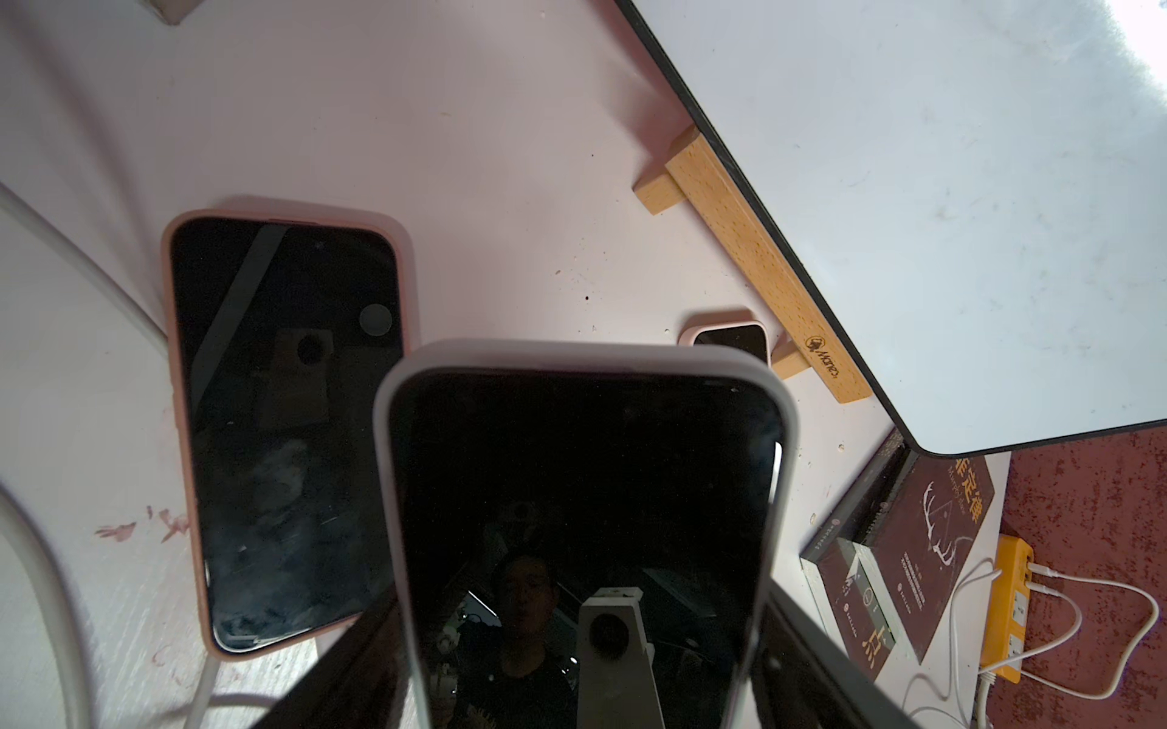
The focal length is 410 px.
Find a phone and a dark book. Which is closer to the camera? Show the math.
Phone: pixel (281, 292), depth ≈ 15.2 cm
Dark book: pixel (913, 548), depth ≈ 36.0 cm
Depths: 15.2 < 36.0
Closer: phone
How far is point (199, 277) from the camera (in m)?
0.140
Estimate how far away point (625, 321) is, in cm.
24.4
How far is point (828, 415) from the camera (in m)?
0.345
